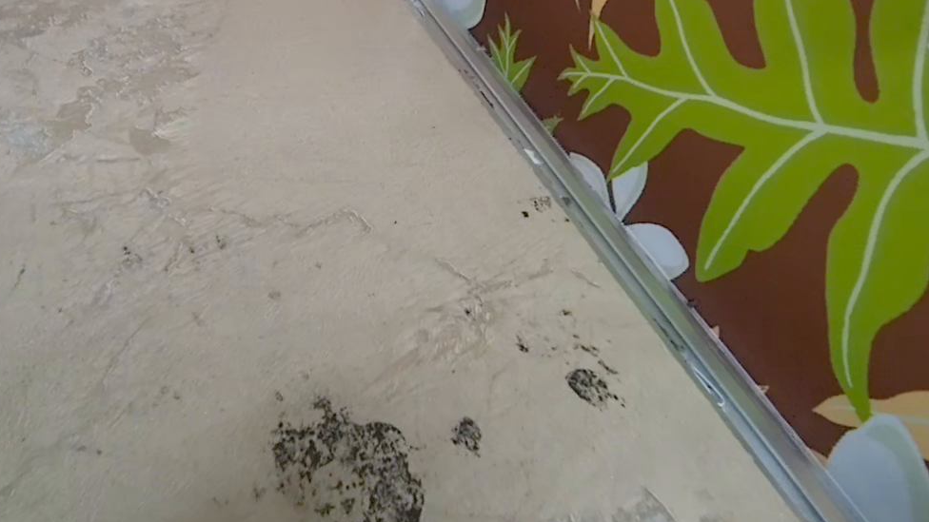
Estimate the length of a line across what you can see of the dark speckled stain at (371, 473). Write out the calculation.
True size: about 3.8 cm
Endpoints: (307, 506), (407, 456)
Size in the image = sqrt((407 - 307)^2 + (506 - 456)^2) = 112 px
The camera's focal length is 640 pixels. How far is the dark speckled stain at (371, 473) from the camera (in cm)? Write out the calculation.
Distance = focal length * true size / size in the image = 640 * 3.8 / 112 = 21.7 cm
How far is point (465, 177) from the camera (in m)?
0.326
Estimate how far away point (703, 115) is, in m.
0.339
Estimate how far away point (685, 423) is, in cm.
25.9
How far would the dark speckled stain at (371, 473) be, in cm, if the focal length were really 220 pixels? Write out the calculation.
Distance = focal length * true size / size in the image = 220 * 3.8 / 112 = 7.5 cm
